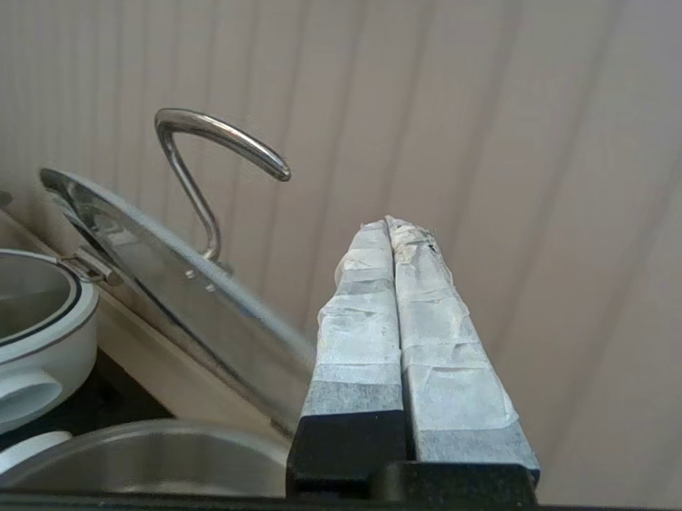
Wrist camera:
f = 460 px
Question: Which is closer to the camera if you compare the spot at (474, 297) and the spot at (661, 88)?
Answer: the spot at (661, 88)

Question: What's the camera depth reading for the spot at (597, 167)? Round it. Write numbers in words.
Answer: thirty-three centimetres

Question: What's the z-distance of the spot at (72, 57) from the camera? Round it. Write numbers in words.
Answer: seventy-three centimetres

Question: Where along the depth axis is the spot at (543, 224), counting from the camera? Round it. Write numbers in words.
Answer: thirty-six centimetres

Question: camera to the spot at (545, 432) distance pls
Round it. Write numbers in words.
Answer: thirty-nine centimetres

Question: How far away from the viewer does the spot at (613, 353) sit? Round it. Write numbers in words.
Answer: thirty-five centimetres

